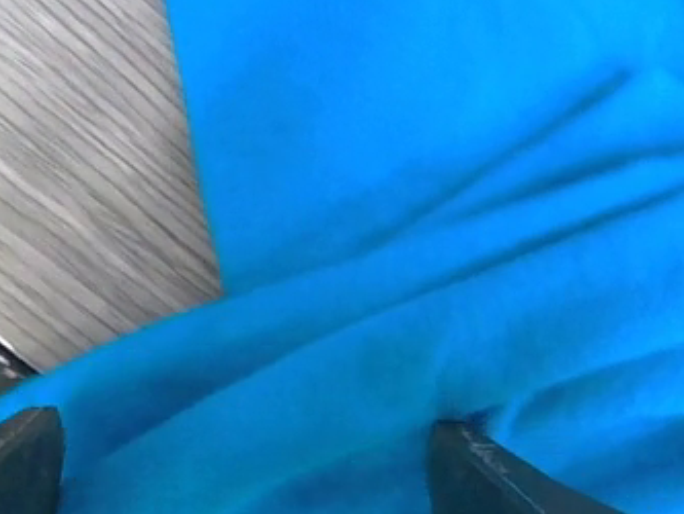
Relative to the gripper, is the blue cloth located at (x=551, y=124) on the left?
Nope.
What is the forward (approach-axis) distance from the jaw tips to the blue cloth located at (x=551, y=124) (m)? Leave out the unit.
0.051
